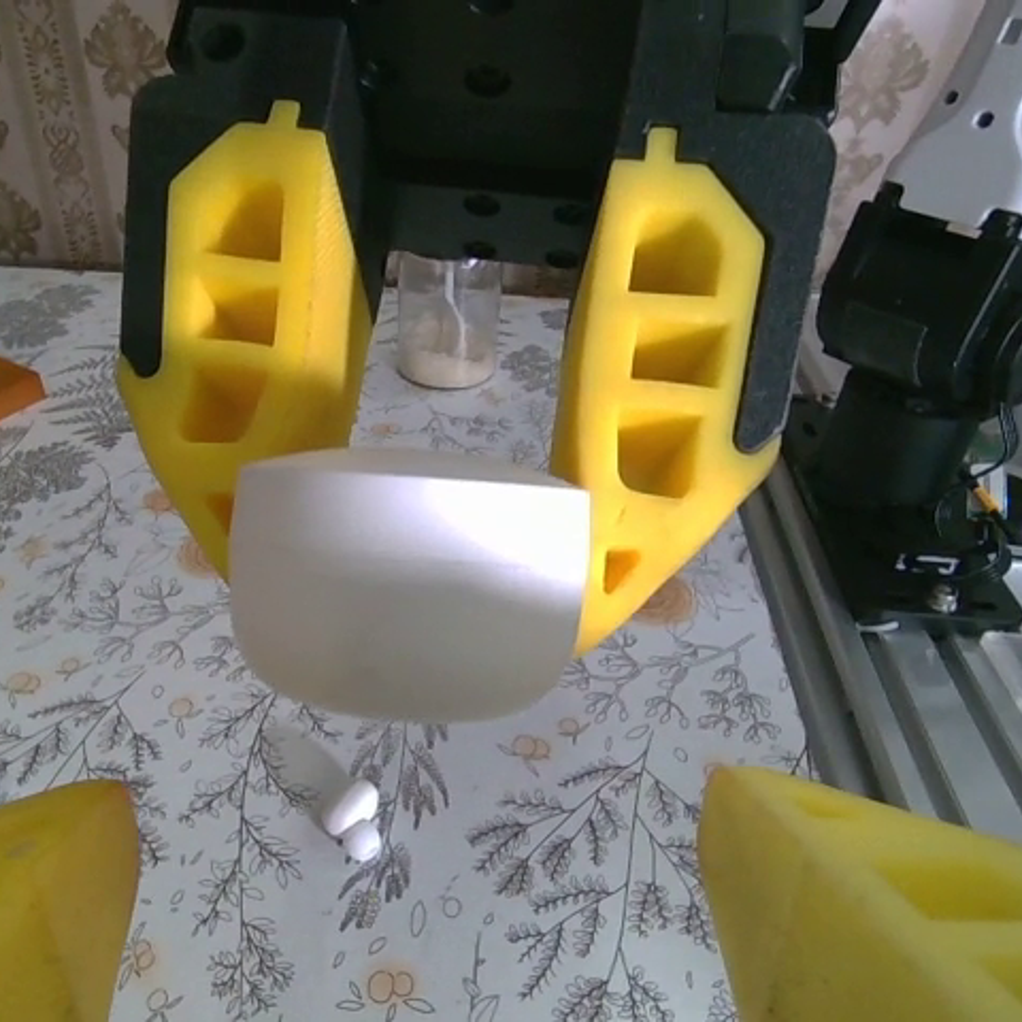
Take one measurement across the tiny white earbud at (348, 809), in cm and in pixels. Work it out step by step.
Physical span ≈ 2.1 cm
Endpoints: (322, 826), (378, 791)
Span in the image = sqrt((378 - 322)^2 + (826 - 791)^2) = 66 px
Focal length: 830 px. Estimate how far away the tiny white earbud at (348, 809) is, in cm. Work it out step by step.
Distance = focal length * physical span / span in the image = 830 * 2.1 / 66 = 26.4 cm
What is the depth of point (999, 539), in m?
0.386
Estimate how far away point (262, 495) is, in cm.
8.1
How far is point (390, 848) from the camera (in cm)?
27.5
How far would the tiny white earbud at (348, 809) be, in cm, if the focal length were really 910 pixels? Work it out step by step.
Distance = focal length * physical span / span in the image = 910 * 2.1 / 66 = 29.0 cm
